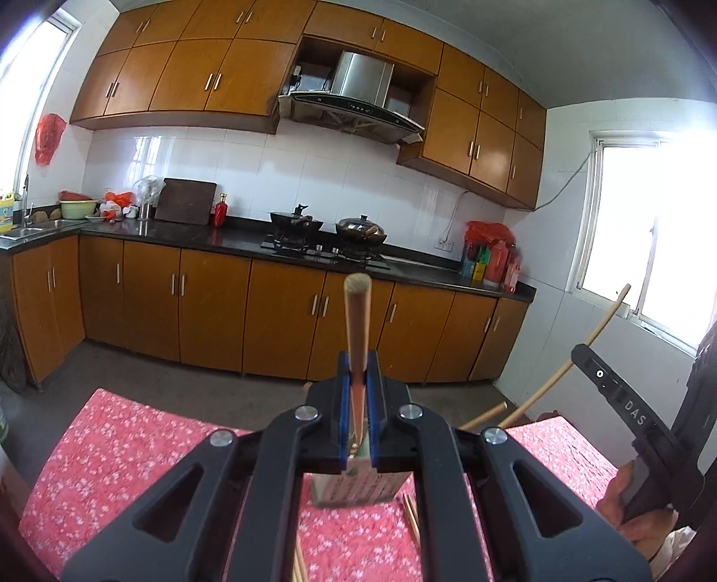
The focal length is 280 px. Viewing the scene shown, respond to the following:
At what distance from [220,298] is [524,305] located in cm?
203.7

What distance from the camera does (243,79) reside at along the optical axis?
111.1cm

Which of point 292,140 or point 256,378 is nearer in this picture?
point 256,378

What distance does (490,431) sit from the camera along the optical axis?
0.217 feet

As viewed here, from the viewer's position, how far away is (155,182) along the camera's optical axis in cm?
138.3

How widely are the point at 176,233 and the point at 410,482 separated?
5.043ft

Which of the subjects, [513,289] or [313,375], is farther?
[513,289]

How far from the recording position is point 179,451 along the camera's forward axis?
0.317m

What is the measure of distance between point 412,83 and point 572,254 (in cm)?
168.3

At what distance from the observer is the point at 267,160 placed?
163.9 cm

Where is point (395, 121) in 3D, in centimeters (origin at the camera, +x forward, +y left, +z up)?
(134.4, -21.3, 97.2)

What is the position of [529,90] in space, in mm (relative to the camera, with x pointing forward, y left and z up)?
(1466, -1409, 1662)

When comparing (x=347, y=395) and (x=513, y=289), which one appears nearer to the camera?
(x=347, y=395)

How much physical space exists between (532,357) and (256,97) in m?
2.510

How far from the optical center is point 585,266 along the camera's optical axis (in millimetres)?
1470

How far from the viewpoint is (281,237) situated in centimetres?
156.1

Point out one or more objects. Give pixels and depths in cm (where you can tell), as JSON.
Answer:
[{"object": "holder", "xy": [354, 488], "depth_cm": 30.5}, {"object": "wooden chopstick", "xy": [357, 314]}, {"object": "dark counter", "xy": [243, 240]}, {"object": "red floral tablecloth", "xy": [112, 448]}]

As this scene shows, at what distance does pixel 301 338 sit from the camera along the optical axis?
146.9cm
